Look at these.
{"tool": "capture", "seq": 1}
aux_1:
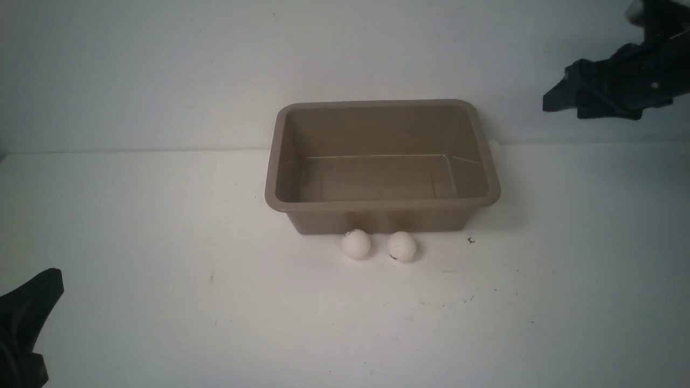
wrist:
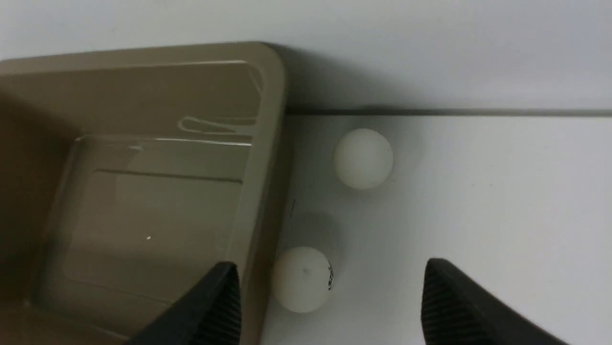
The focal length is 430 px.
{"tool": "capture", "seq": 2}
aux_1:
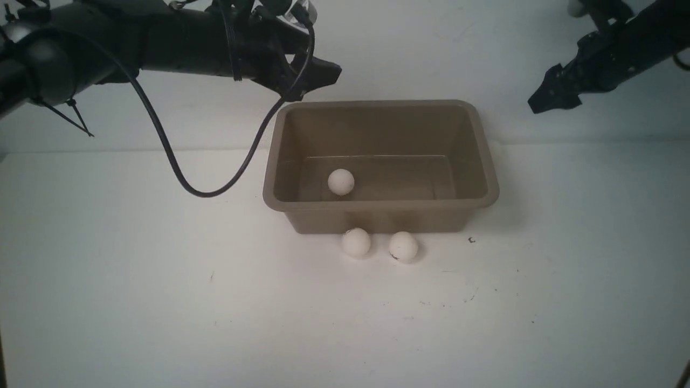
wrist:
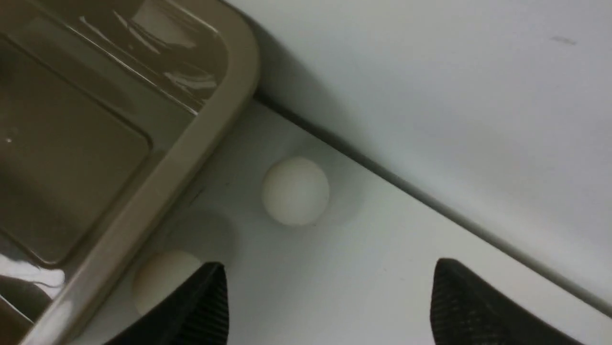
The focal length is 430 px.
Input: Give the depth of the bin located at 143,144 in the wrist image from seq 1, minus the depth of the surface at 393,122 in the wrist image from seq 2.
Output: 0.175 meters.
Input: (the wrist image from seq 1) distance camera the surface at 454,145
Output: 0.291 meters.
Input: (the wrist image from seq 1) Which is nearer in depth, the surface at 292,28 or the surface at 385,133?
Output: The surface at 292,28.
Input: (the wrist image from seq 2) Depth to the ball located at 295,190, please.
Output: 0.237 meters.
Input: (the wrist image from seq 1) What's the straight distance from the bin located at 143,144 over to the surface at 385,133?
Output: 0.220 meters.
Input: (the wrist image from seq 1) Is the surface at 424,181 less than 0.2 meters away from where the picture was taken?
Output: No.
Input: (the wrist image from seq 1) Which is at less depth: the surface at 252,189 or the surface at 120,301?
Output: The surface at 252,189.
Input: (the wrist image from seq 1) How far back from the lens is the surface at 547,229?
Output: 0.254 meters.
